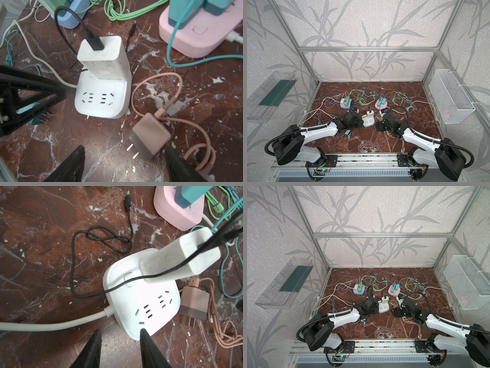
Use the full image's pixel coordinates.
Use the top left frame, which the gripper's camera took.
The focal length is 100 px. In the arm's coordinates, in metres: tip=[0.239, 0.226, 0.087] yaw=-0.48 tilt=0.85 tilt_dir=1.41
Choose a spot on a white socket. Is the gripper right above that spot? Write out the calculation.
White socket: pixel (102, 100)
Spot straight below the gripper: (135, 143)
Offset right in the picture ≈ -0.050 m
Offset up in the picture ≈ 0.059 m
Picture right, in the arm's axes = (cos(yaw), sin(yaw)) = (cos(-0.48), sin(-0.48)) = (0.887, -0.462)
Picture up, in the arm's axes = (-sin(yaw), cos(yaw)) = (0.462, 0.887)
Move = offset right × picture right + offset up × picture up = -0.050 × (0.887, -0.462) + 0.059 × (0.462, 0.887) = (-0.017, 0.075) m
Target = tip + move = (0.239, 0.226) + (-0.017, 0.075) = (0.222, 0.301) m
Distance to move = √((-0.017)² + 0.075²) = 0.077 m
Lined up (within 0.02 m)? 0.077 ≥ 0.02, so no
